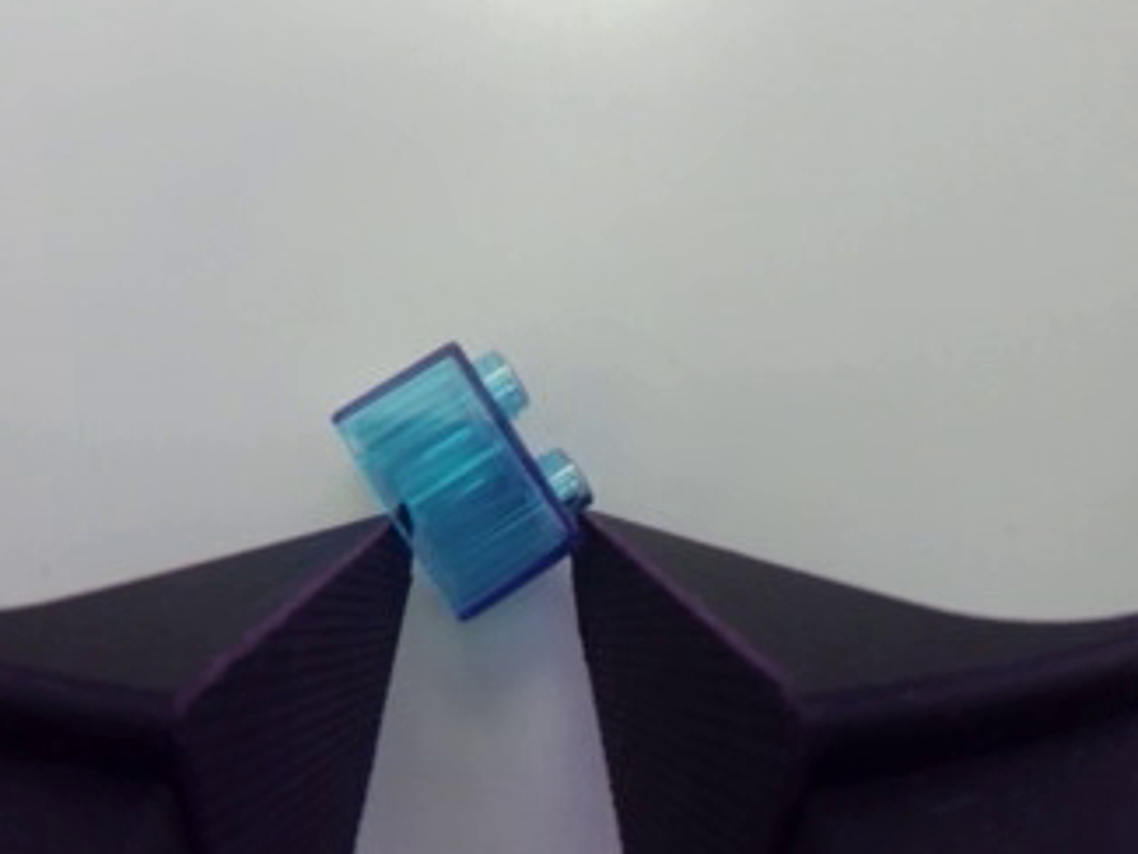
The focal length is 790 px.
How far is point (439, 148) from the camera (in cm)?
13.8
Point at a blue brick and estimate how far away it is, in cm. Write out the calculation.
Location: (446, 477)
Edge pixels: (405, 372), (526, 578)
Size in the image = √((526 − 405)² + (578 − 372)²) = 239 px
Real size ≈ 3.2 cm
Distance from the camera = focal length × real size / size in the image = 790 × 3.2 / 239 = 10.6 cm
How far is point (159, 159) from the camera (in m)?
0.143
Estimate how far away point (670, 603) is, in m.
0.068
